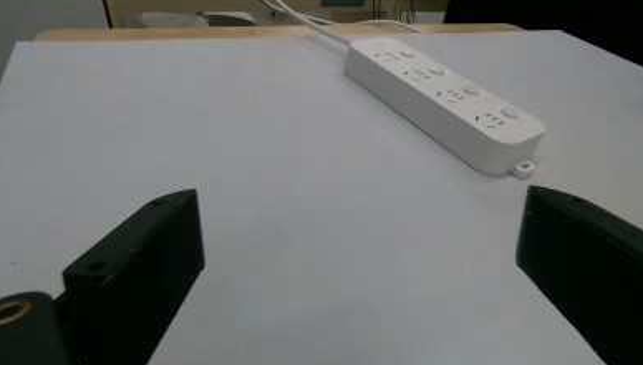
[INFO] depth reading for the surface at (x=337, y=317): 17.6 cm
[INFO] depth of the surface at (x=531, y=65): 49.0 cm
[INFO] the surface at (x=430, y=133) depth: 31.3 cm
